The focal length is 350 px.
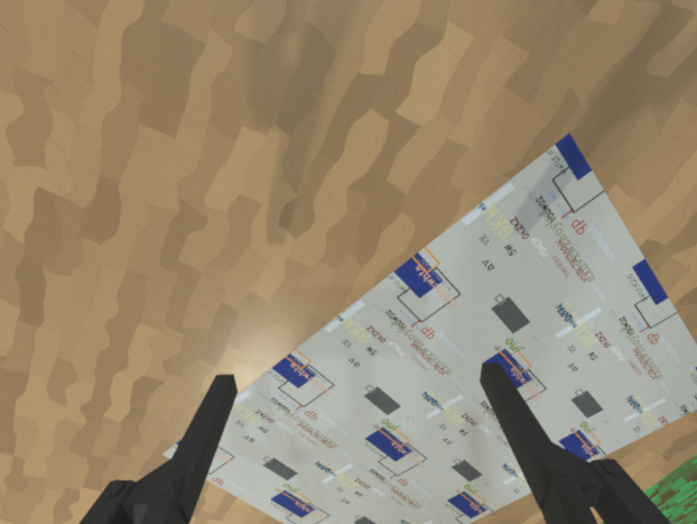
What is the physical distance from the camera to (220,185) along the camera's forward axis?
158 mm

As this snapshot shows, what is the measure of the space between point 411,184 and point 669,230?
0.131m

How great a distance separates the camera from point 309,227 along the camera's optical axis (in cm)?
16.7

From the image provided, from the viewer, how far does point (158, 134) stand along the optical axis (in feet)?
0.489

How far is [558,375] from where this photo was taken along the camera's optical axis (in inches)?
8.22

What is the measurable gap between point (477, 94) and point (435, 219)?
5.5 cm

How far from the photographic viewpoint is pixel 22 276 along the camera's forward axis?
0.177 m

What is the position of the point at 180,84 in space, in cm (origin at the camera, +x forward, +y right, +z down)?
(14.1, -6.7, -7.1)

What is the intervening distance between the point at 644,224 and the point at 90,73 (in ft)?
0.835

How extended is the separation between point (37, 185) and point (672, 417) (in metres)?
0.381

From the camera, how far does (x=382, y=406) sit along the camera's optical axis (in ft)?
0.715

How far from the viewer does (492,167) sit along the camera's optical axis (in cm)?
15.6

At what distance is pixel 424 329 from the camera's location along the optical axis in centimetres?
19.3

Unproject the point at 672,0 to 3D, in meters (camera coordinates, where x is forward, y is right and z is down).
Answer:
(0.130, 0.123, -0.099)

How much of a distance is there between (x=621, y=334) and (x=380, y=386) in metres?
0.140

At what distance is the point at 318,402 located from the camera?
0.215 m

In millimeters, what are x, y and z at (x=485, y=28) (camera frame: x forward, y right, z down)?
(134, 53, -90)
